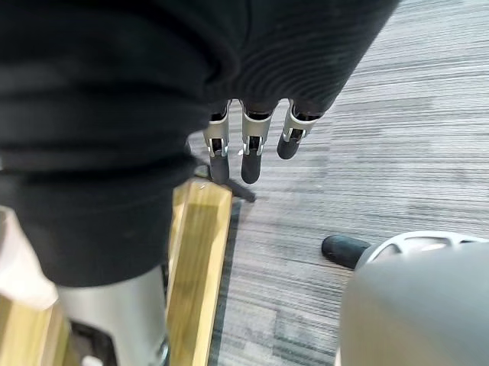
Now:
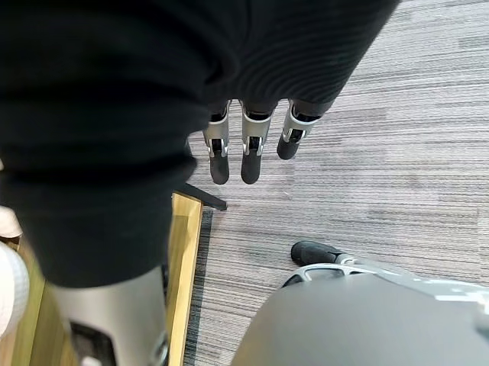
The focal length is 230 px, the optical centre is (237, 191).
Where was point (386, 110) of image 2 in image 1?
[432, 100]
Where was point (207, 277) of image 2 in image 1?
[233, 268]
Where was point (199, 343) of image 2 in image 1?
[223, 333]
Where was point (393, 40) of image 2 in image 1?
[442, 26]
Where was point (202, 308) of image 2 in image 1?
[227, 298]
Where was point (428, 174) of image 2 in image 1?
[477, 168]
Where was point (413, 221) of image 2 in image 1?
[459, 218]
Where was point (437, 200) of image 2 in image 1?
[486, 196]
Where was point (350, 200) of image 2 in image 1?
[388, 194]
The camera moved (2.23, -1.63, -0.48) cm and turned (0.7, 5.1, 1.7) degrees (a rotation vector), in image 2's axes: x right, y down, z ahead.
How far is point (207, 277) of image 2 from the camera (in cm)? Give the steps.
Same point in image 1: (233, 268)
Lens distortion: small
Corrected for the turn = (233, 268) rotated by (-0.7, -5.1, -1.7) degrees = (215, 272)
Disparity in x = 215 - 207 = 8 px, too small to triangulate
Depth ≈ 61.9 cm
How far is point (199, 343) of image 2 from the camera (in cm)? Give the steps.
Same point in image 1: (223, 333)
Lens distortion: small
Corrected for the turn = (223, 333) rotated by (-0.7, -5.1, -1.7) degrees = (206, 339)
Disparity in x = 206 - 199 = 7 px, too small to triangulate
Depth ≈ 59.2 cm
